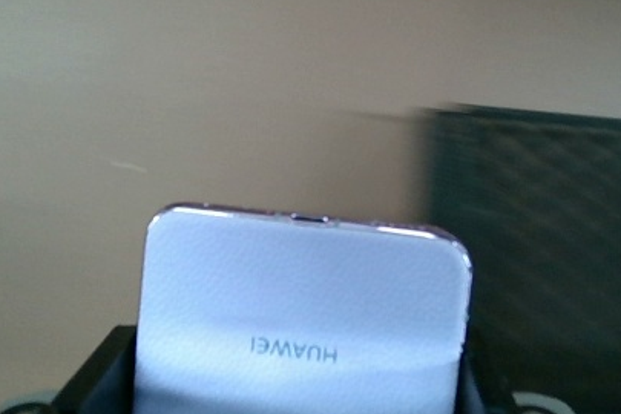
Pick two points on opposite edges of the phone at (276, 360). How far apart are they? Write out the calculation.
Actual size ≈ 7.3 cm
Edge pixels: (137, 348), (457, 377)
Size in pixels = sqrt((457 - 137)^2 + (377 - 348)^2) = 321 px
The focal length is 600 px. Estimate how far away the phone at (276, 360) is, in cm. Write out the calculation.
Depth = focal length * actual size / size in pixels = 600 * 7.3 / 321 = 13.6 cm
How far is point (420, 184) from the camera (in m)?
0.39
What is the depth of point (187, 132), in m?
0.37
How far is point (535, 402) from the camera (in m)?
0.12
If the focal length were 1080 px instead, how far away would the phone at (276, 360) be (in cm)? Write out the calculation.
Depth = focal length * actual size / size in pixels = 1080 * 7.3 / 321 = 24.6 cm
